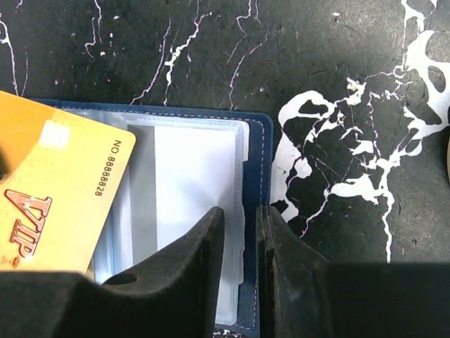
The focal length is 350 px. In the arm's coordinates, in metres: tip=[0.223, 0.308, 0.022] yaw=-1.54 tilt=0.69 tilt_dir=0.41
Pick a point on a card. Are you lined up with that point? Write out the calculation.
Card: pixel (38, 218)
Where the gripper would land if it went straight down: (242, 209)
Error right in the picture ≈ -0.071 m
Error up in the picture ≈ 0.002 m
Picture right, in the arm's axes = (cos(yaw), sin(yaw)) = (cos(-1.54), sin(-1.54)) = (0.031, -1.000)
Picture up, in the arm's axes = (-sin(yaw), cos(yaw)) = (1.000, 0.031)
Move = error right × picture right + error up × picture up = -0.071 × (0.031, -1.000) + 0.002 × (1.000, 0.031) = (0.000, 0.071) m
Goal = tip + move = (0.223, 0.308) + (0.000, 0.071) = (0.223, 0.379) m
Distance to move = √(0.000² + 0.071²) = 0.071 m
Lined up (within 0.02 m)? 0.071 ≥ 0.02, so no
